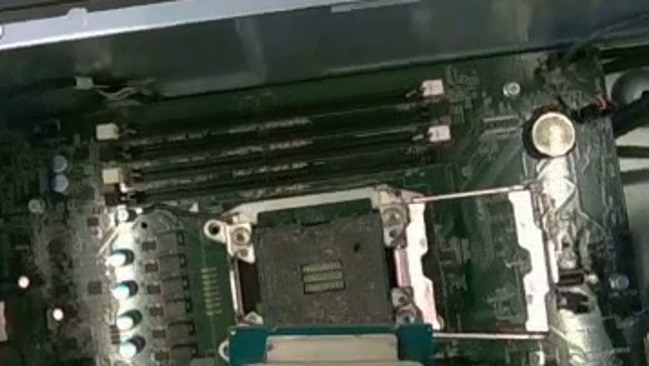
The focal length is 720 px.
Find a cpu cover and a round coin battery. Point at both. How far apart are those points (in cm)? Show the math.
Cpu cover: pixel (495, 261), depth ≈ 33.1 cm
Round coin battery: pixel (549, 132), depth ≈ 33.0 cm
Gap in the image plane ≈ 6.4 cm
Depth gap = 33.1 - 33.0 = 0.1 cm
Distance = √(gap in the image plane² + depth gap²) = √(6.4² + 0.1²) = 6.4 cm
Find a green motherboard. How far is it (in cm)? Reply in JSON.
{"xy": [20, 261], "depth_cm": 33.5}
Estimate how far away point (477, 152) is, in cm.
33.5
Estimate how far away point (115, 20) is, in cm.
19.2
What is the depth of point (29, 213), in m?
0.337
